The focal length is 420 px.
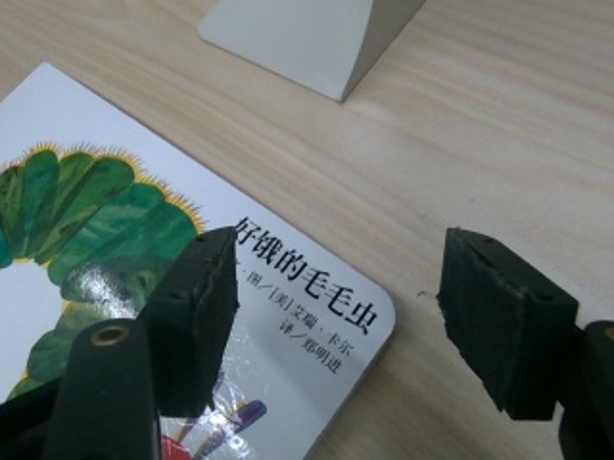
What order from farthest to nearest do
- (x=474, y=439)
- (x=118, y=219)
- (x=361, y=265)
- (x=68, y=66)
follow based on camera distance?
(x=68, y=66) → (x=118, y=219) → (x=361, y=265) → (x=474, y=439)

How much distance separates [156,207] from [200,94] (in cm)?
5.4

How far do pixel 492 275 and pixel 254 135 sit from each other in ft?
0.360

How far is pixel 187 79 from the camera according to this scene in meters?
0.179

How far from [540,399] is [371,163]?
0.307ft

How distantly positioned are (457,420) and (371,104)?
0.109 m

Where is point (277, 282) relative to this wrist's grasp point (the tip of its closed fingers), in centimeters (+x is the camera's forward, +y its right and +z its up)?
(2.4, -1.7, -0.9)

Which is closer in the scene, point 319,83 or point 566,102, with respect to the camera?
point 566,102

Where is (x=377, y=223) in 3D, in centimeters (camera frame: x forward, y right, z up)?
(13.8, 2.3, 0.2)

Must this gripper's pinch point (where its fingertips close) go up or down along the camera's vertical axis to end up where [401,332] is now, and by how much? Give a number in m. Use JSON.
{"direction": "down", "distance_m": 0.022}

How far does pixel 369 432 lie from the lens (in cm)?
11.6

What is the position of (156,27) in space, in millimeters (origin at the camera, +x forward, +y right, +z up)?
(195, -71, 96)

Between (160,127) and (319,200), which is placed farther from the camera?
(160,127)

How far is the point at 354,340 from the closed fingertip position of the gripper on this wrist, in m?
0.028

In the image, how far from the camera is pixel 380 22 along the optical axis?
0.148 meters

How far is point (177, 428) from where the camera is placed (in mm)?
124

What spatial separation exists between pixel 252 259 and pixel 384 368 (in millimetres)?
55

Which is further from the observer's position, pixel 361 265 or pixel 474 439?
pixel 361 265

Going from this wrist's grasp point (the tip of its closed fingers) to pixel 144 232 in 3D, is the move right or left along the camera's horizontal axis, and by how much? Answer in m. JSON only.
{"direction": "left", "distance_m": 0.067}

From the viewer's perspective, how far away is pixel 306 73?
166 millimetres

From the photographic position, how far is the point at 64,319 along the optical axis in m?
0.143

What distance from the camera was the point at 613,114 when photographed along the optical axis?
0.137 metres

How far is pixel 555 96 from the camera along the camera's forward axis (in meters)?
0.143

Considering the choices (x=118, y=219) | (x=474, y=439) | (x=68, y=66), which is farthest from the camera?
(x=68, y=66)

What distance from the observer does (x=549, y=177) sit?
13.3 centimetres

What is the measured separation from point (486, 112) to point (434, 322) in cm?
7.7

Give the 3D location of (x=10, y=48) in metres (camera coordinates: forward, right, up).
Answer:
(0.211, -0.152, 0.093)
